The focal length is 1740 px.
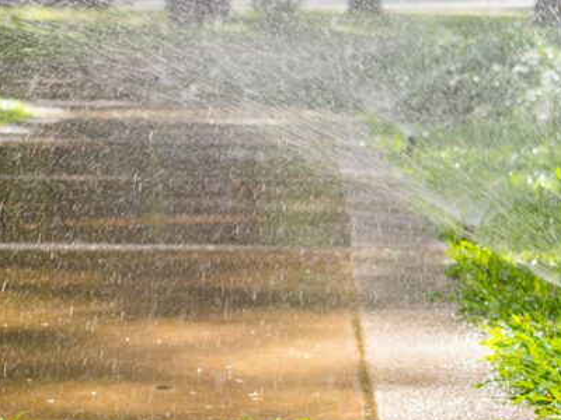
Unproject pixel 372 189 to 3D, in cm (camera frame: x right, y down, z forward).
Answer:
(52, -11, 986)

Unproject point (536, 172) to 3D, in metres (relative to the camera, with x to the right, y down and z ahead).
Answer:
(1.43, -0.21, 9.76)

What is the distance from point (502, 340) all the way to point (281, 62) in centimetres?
1833

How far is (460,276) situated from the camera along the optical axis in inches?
265

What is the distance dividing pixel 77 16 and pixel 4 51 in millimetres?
8015

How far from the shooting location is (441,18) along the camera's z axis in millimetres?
32074

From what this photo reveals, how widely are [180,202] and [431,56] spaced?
6349mm

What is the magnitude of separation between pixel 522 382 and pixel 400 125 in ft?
28.2

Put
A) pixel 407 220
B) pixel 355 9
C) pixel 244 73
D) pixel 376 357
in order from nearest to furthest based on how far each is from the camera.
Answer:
pixel 376 357, pixel 407 220, pixel 244 73, pixel 355 9

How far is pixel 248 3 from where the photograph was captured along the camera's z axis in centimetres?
4366

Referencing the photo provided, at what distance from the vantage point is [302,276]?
6773 mm

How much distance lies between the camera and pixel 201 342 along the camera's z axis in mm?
5522

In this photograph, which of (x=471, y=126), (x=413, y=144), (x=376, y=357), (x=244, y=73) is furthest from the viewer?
(x=244, y=73)

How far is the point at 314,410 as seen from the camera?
4682mm

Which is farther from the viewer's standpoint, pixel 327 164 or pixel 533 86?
pixel 533 86

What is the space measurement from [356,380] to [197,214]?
11.9 ft

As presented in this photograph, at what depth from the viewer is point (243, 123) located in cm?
1465

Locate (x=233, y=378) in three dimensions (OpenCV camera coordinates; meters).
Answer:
(-0.14, 0.49, 5.03)

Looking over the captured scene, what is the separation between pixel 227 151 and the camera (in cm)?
1190

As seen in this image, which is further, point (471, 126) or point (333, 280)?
point (471, 126)

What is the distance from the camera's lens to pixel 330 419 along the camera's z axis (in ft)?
15.0

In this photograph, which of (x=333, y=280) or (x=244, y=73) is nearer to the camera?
(x=333, y=280)

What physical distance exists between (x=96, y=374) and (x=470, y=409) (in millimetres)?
1122
